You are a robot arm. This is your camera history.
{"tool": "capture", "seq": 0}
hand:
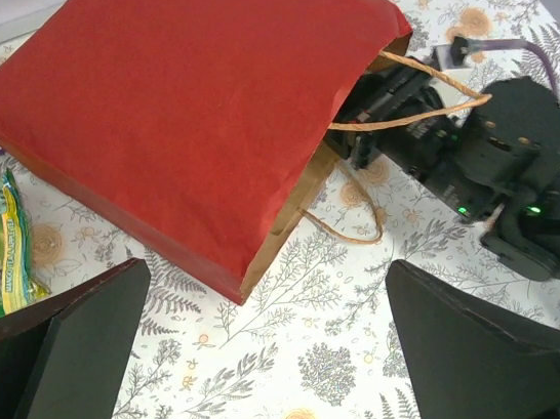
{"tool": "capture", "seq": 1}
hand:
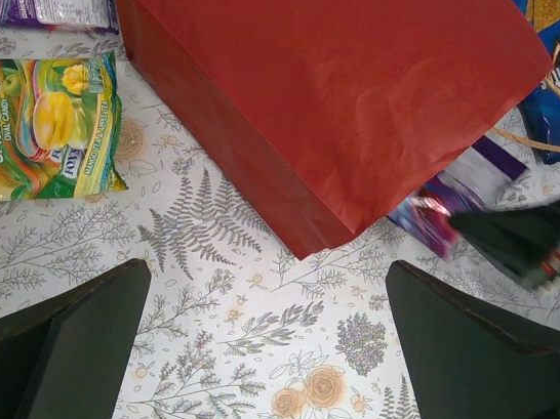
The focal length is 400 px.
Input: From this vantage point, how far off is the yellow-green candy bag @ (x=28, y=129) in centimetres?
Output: around 33 cm
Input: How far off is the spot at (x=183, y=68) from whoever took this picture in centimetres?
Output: around 31 cm
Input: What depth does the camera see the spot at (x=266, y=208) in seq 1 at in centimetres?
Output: around 38 cm
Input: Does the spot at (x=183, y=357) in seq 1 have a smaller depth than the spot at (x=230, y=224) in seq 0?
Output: no
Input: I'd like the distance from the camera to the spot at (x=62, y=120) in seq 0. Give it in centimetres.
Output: around 29 cm
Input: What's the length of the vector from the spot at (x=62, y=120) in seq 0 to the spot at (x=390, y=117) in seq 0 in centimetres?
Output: around 26 cm
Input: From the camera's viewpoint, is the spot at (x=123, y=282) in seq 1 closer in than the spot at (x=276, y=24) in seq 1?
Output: yes
